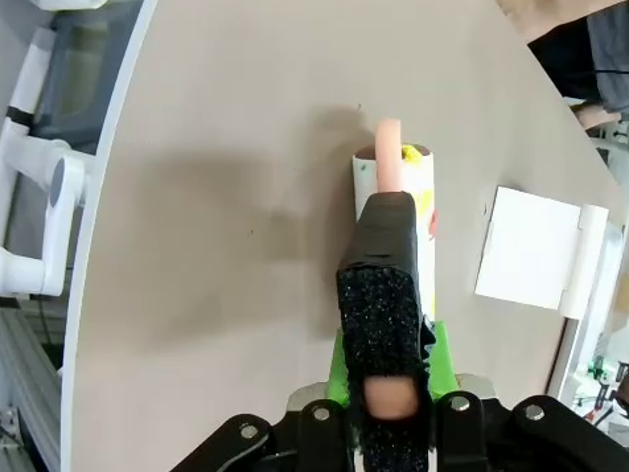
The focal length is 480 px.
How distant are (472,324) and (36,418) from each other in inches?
20.31

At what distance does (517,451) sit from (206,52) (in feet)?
0.588

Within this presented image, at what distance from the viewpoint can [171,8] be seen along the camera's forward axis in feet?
0.552

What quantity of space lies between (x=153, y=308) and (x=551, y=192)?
0.510m

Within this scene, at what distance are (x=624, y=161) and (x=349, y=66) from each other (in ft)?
14.069

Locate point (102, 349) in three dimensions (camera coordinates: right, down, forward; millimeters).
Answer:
(-87, 46, 179)

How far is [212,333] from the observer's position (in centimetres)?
21.9

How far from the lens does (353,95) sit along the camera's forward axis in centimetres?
25.3

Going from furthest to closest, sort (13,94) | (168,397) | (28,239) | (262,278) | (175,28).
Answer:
(28,239)
(13,94)
(262,278)
(168,397)
(175,28)

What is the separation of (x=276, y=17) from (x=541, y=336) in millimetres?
618

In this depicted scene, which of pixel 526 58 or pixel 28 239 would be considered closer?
pixel 526 58

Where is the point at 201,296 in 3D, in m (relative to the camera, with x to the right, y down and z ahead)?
(-0.051, 0.027, 0.211)

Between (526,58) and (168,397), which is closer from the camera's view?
(168,397)

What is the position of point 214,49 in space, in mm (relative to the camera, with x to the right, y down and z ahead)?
(-43, -78, 188)

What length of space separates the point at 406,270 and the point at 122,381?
0.143 m

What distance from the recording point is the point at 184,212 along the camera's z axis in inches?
7.71

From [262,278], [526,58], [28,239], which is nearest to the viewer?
[262,278]

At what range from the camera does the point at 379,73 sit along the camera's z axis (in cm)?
26.5

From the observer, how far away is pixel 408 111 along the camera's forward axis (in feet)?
0.956

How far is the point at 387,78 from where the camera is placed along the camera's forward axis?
0.271m

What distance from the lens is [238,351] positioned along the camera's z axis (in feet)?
0.764

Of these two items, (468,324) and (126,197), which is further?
(468,324)

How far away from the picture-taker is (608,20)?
49.9 centimetres
